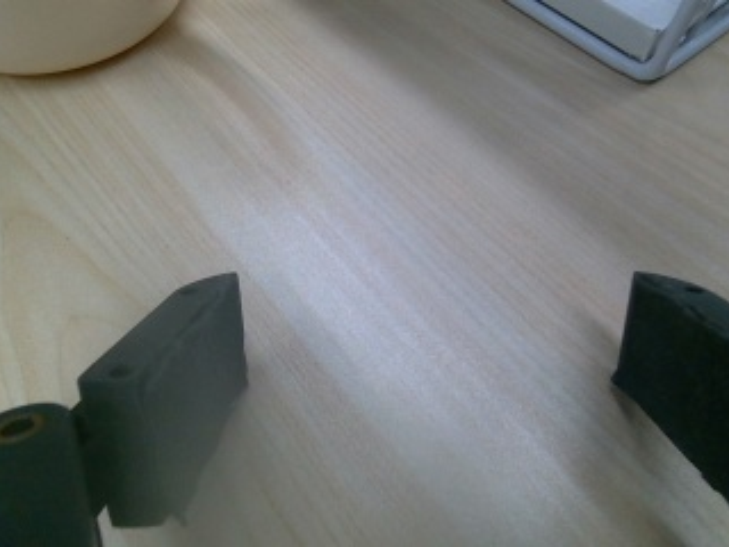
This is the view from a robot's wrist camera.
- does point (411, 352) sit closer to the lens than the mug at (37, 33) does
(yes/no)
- Yes
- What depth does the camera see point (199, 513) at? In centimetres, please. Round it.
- 10 cm
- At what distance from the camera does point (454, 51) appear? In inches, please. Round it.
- 6 in
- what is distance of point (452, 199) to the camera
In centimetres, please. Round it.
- 13 cm
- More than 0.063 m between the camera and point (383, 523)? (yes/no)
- Yes
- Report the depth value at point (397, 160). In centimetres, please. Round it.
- 14 cm
